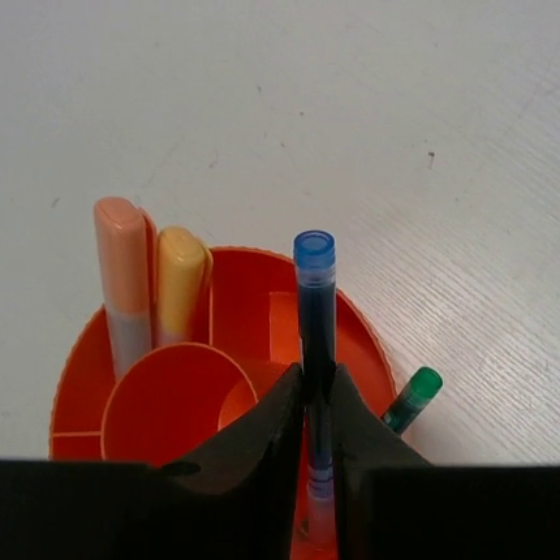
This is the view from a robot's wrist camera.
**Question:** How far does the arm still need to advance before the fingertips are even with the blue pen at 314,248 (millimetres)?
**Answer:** 8 millimetres

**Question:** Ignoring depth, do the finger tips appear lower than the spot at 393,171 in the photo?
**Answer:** yes

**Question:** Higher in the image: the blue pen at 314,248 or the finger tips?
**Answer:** the blue pen at 314,248

